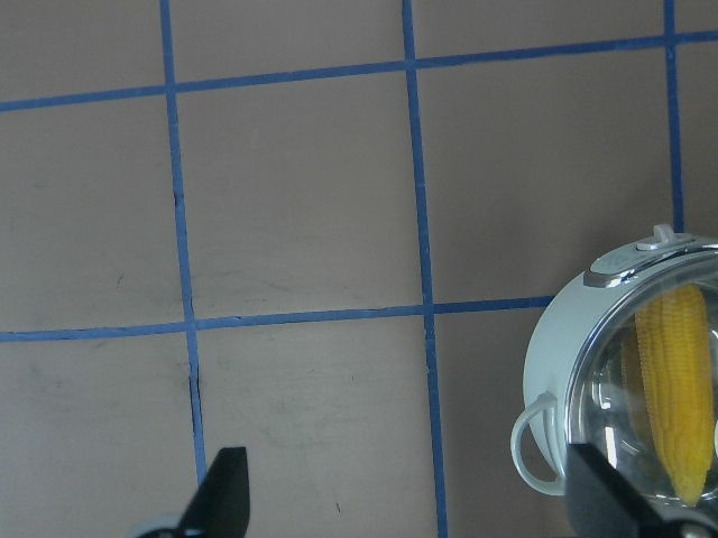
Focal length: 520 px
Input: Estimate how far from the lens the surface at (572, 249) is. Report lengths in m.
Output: 0.496 m, roughly.
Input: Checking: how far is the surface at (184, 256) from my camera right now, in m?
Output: It's roughly 0.523 m from the lens.
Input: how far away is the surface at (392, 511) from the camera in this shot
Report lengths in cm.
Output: Maybe 51.6 cm.
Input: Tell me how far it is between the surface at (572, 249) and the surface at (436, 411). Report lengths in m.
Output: It's about 0.205 m.
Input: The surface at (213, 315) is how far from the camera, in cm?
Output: Maybe 52.3 cm.
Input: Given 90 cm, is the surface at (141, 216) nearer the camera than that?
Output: yes
